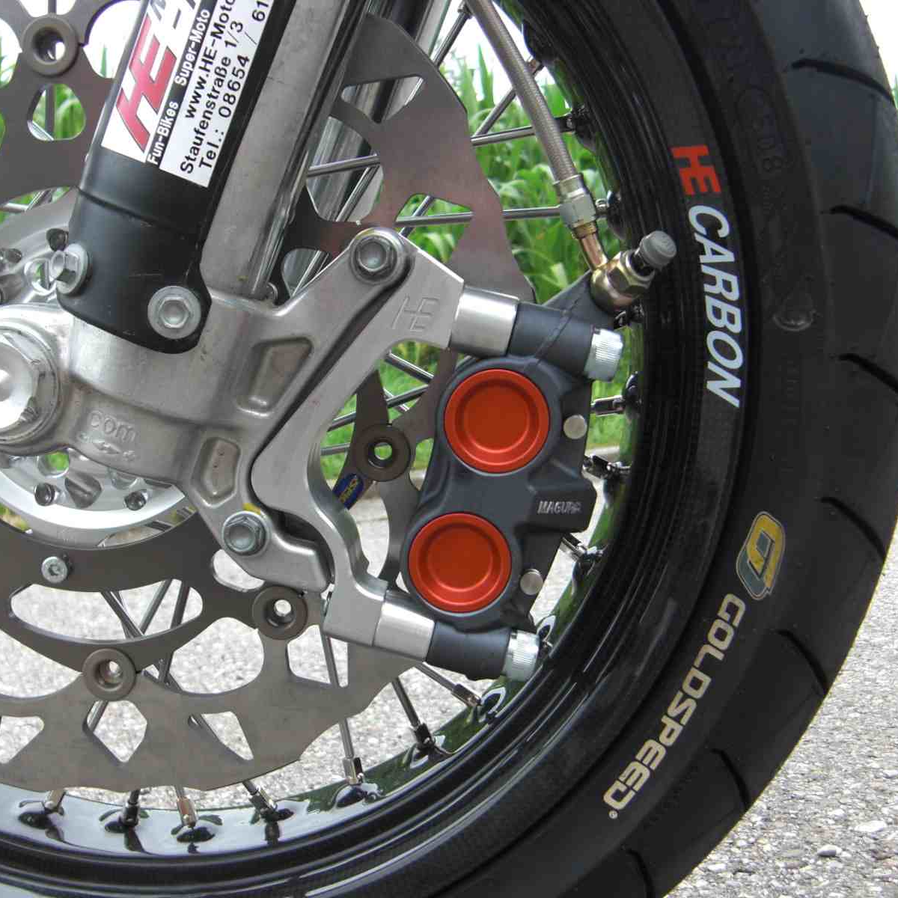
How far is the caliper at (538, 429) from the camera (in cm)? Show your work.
Edge pixels: (644, 236), (518, 631)
True size ≈ 14.0 cm
Size in the image = √((644 - 518)² + (631 - 236)²) = 415 px
Focal length ≈ 1140 px
Distance = focal length · true size / size in the image = 1140 · 14.0 / 415 = 38.5 cm
